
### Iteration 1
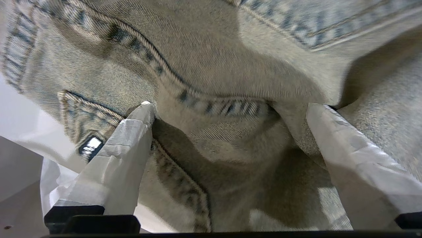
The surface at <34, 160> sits 412 mm from the camera.
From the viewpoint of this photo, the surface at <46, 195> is 371 mm away.

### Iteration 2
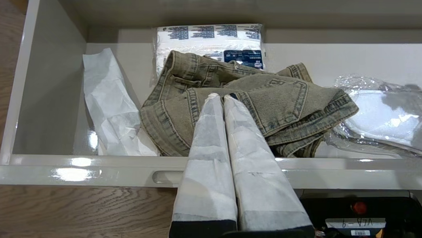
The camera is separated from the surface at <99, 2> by 434 mm.
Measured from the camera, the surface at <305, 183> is 275 mm away.
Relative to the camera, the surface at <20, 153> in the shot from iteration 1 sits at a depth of 372 mm.
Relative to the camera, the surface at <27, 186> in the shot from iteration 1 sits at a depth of 421 mm.
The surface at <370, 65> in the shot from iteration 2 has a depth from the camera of 522 mm.
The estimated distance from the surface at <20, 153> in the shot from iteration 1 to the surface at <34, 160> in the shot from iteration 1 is 45 mm.
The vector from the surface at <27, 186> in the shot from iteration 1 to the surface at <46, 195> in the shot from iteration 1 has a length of 92 mm.
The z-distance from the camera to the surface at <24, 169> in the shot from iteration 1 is 397 mm.
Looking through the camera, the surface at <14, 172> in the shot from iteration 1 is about 380 mm away.
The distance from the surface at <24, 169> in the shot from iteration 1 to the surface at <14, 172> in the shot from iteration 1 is 18 mm.
